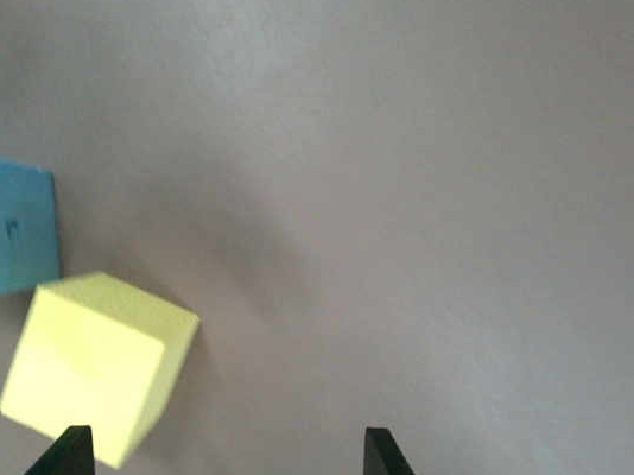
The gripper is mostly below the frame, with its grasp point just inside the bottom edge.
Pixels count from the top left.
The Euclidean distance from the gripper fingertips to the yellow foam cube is sixty-nine millimetres.
